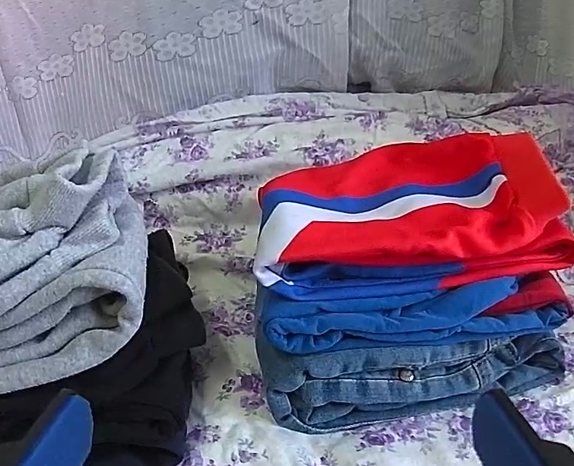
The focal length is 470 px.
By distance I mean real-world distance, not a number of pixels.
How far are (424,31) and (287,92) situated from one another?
21.4 centimetres

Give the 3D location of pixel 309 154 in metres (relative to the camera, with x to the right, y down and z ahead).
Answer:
(0.026, -0.090, 0.529)

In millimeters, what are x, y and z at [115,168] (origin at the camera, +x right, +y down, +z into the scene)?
(-125, -48, 323)

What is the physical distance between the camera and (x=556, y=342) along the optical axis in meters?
0.313

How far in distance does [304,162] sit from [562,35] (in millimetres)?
543

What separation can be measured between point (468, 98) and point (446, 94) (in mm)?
36

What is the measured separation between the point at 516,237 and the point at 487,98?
45.4 cm

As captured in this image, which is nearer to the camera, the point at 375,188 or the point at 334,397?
the point at 334,397

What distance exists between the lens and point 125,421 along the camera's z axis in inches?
9.76

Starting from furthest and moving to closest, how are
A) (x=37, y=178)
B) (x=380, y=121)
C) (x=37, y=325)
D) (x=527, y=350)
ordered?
(x=380, y=121)
(x=527, y=350)
(x=37, y=178)
(x=37, y=325)

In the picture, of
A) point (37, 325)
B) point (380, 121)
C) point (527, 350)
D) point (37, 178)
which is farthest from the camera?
point (380, 121)

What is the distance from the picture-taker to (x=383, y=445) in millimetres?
273

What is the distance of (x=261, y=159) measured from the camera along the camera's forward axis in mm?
526

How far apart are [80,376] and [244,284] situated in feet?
0.760

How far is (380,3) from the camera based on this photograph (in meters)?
0.564

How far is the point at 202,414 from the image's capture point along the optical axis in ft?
0.984

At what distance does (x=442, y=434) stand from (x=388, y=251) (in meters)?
0.131

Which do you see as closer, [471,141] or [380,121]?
[471,141]

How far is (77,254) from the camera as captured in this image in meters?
0.257

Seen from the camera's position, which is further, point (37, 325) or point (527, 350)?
point (527, 350)

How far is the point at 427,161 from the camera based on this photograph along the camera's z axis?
1.181 feet

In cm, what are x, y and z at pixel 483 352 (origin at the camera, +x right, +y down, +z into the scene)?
(13.7, 8.1, 29.5)

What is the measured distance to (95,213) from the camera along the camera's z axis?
27.0cm
